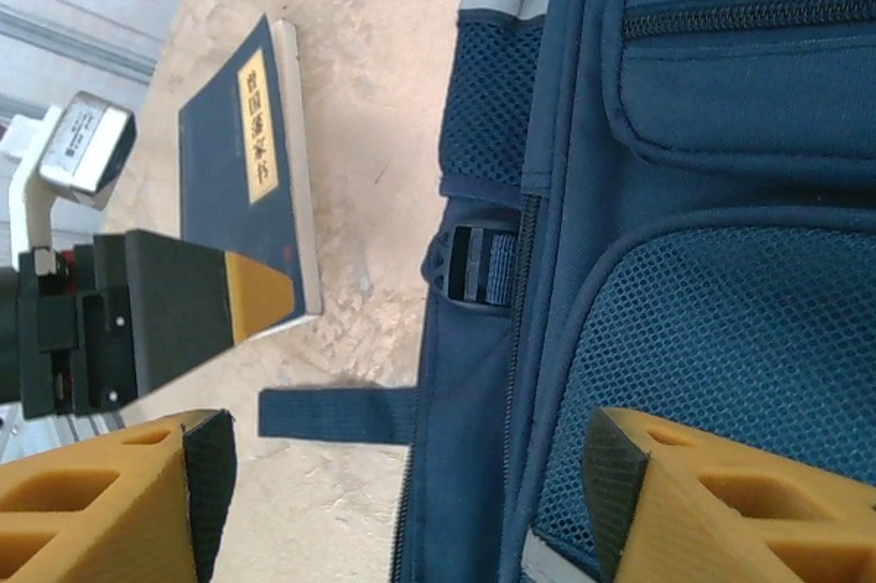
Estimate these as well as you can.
Nudging the dark blue book @ [246, 198] sideways with fingers on its left side in the camera's view: away from the gripper or toward the gripper?
toward the gripper
To extend this photo's scene beyond the gripper, continuing away from the dark blue book @ [246, 198], should I add canvas on the left or right edge?
right
